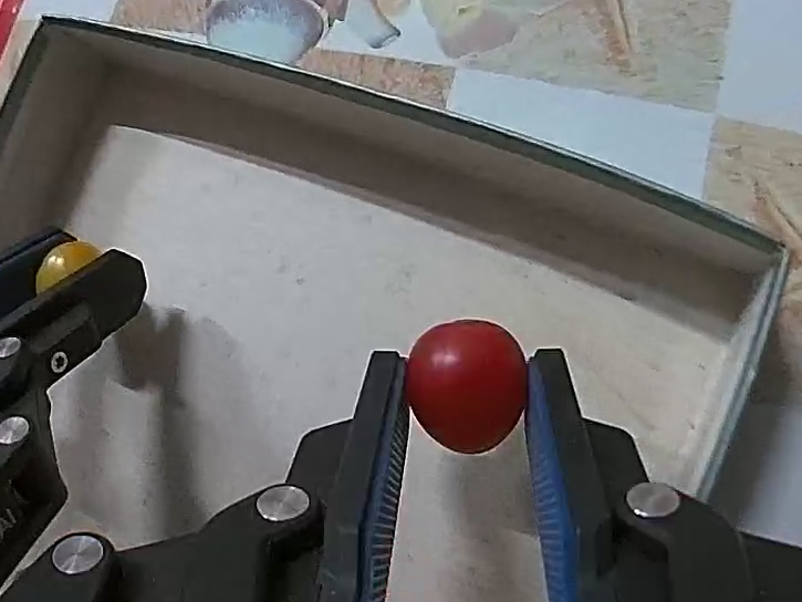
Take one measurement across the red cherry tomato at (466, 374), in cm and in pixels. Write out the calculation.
Actual span ≈ 2.4 cm
Edge pixels: (466, 320), (466, 453)
Apparent span = 453 − 320 = 133 px
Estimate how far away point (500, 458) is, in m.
0.146
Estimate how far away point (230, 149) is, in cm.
18.2
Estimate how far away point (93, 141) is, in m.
0.198
